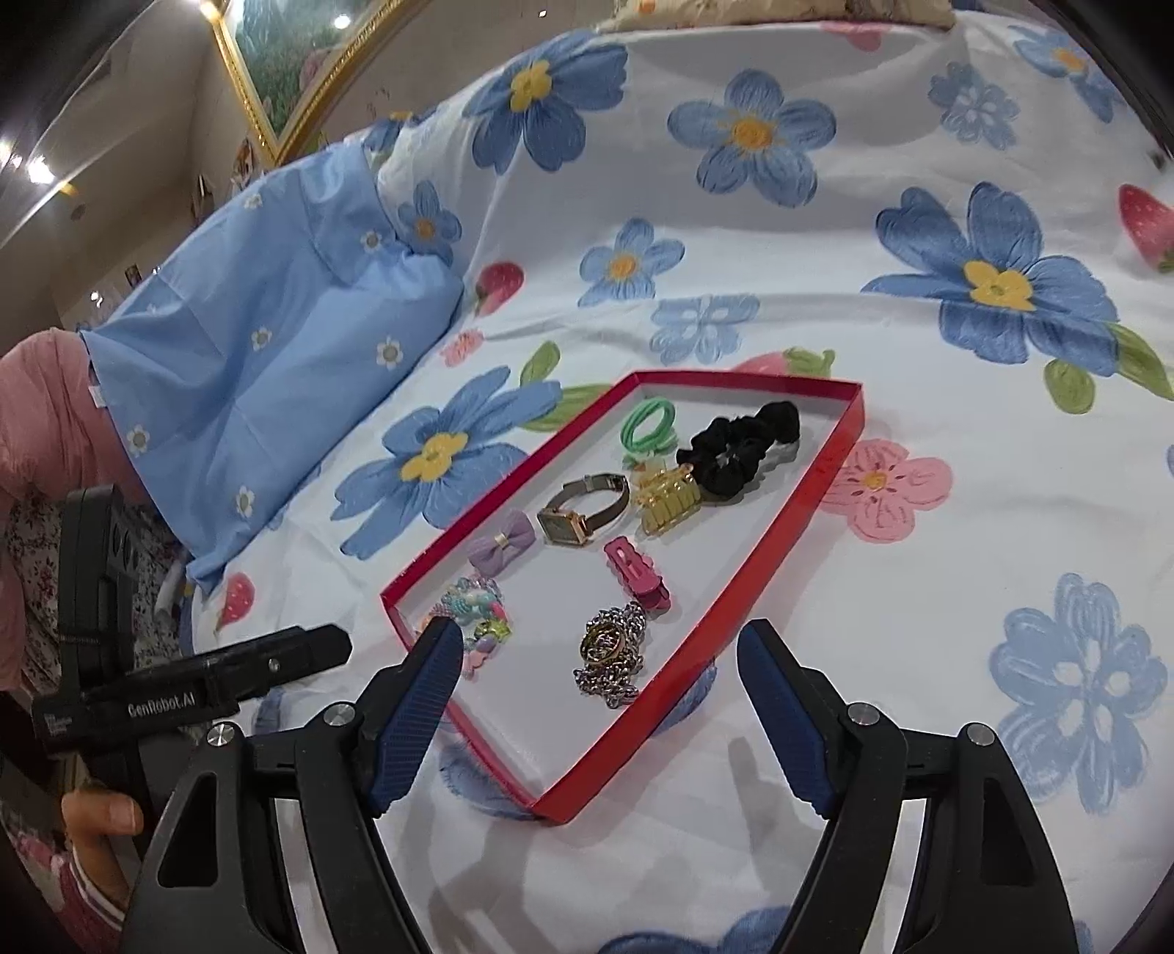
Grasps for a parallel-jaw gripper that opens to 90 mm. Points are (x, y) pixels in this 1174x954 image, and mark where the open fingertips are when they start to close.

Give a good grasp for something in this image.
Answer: [[682, 445], [756, 494]]

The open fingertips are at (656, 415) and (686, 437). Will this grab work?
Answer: Yes

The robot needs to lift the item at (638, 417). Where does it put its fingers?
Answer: [[610, 448], [692, 419]]

